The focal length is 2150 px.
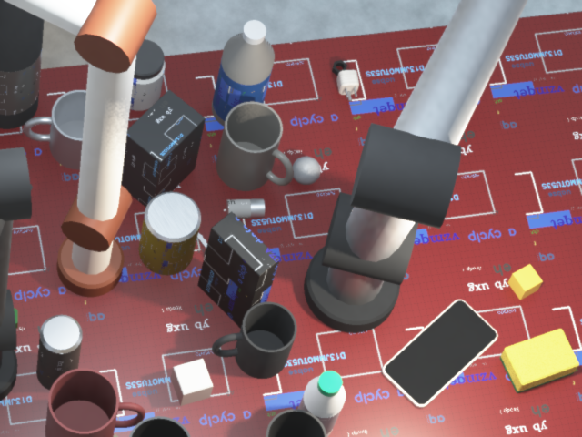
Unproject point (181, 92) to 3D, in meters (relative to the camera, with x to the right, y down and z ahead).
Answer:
(-0.154, -0.177, 3.015)

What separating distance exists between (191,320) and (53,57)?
117.7 centimetres

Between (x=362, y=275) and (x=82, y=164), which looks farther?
(x=362, y=275)

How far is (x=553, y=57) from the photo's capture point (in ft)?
10.263

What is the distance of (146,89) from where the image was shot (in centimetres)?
293.6

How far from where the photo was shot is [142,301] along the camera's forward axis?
2.863 meters

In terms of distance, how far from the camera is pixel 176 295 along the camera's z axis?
9.431 ft

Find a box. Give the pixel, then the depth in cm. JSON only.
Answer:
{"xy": [161, 148], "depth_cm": 280.5}

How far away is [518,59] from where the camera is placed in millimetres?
3118

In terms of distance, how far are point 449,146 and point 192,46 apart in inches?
63.06

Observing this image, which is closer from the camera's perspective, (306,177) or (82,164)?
(82,164)

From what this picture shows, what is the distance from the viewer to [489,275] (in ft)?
9.691

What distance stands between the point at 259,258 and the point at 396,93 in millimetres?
455

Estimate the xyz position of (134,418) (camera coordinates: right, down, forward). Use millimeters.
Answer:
(-201, 255, 2745)

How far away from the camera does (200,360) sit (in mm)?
2793

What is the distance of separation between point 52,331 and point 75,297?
0.579 ft

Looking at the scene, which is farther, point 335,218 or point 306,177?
point 306,177

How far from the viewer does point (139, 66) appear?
2.909 m

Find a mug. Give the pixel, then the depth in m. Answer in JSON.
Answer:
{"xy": [261, 340], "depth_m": 2.858}
